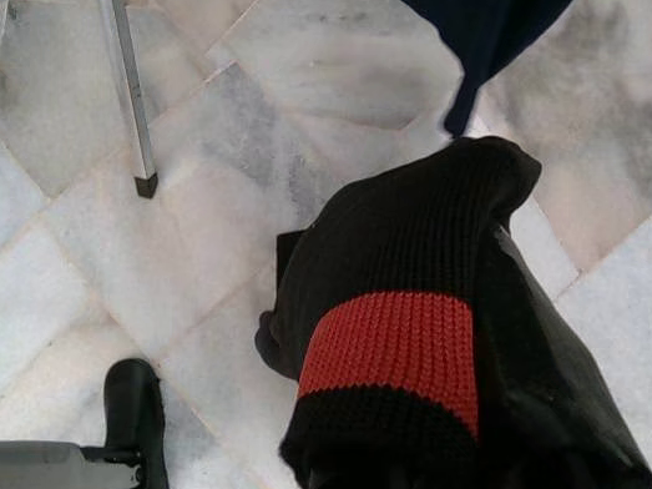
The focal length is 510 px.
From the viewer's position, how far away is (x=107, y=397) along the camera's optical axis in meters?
0.650

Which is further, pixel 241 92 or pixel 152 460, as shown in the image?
pixel 241 92

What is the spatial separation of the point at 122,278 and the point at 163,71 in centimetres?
30.9

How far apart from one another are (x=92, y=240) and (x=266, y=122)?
291 mm

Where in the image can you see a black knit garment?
[399,314]

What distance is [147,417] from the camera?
64.7cm

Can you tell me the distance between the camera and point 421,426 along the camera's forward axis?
7.8 centimetres

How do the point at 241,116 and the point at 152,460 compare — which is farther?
the point at 241,116

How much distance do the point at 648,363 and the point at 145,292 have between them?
67.9 centimetres

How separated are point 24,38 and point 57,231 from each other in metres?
0.310

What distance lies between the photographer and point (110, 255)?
2.336 ft

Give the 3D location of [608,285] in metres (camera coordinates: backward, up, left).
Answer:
(-0.672, -0.055, -0.385)

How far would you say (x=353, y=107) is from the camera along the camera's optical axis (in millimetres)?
732

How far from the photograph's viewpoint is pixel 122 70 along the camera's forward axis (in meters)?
0.586

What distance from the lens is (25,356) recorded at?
69.6 cm

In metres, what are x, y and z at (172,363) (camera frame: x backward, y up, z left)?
(-0.683, -0.157, 0.201)

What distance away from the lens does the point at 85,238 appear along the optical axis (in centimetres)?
71.8

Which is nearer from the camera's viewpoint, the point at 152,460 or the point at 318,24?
the point at 152,460
